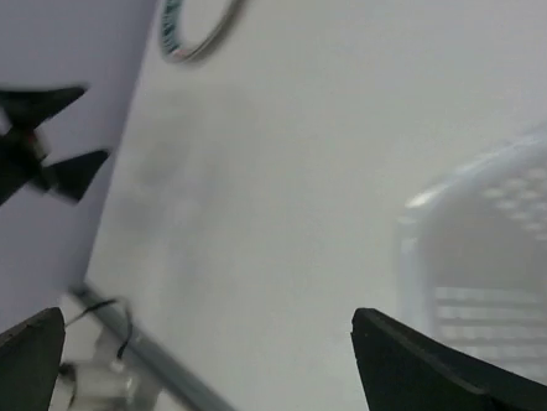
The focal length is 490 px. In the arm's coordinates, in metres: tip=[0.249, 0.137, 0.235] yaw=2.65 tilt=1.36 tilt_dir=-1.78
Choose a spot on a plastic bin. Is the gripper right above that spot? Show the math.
Plastic bin: at (496, 286)
Where the gripper would land: (533, 368)
Offset right in the image ≈ 0.009 m (measured parallel to the ground, though from here the point appears left of the landing spot)
Offset up in the image ≈ 0.040 m
Image right, in the arm's axes = (cos(yaw), sin(yaw)) = (cos(2.65), sin(2.65)) = (-0.882, 0.472)
Image up, in the arm's axes = (-sin(yaw), cos(yaw)) = (-0.472, -0.882)
Move = offset right × image right + offset up × image up = 0.009 × (-0.882, 0.472) + 0.040 × (-0.472, -0.882) = (-0.027, -0.031) m
Target = tip + move = (0.249, 0.137) + (-0.027, -0.031) = (0.222, 0.106) m
Length of the move = √((-0.027)² + (-0.031)²) = 0.041 m
Lined up (within 0.02 m)? 0.041 ≥ 0.02, so no
